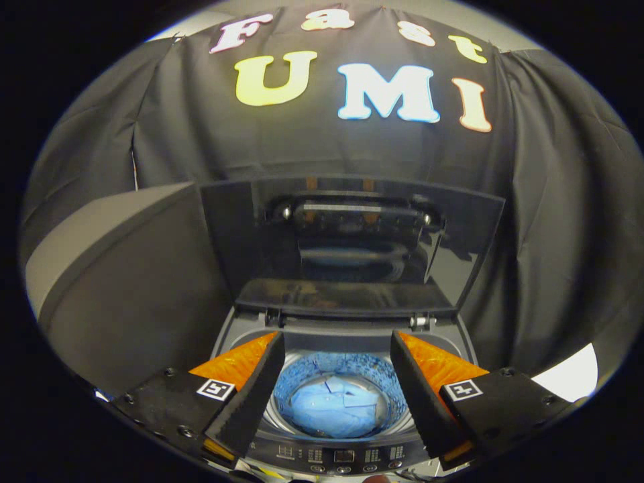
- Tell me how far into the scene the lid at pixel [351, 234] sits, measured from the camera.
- roughly 23.6 centimeters
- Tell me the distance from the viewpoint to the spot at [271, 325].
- roughly 30.5 centimeters
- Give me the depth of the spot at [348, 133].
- roughly 66.1 centimeters
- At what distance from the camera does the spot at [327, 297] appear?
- roughly 29.6 centimeters
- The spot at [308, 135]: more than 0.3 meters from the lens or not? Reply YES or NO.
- YES
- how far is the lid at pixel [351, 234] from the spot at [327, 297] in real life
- roughly 11.8 centimeters
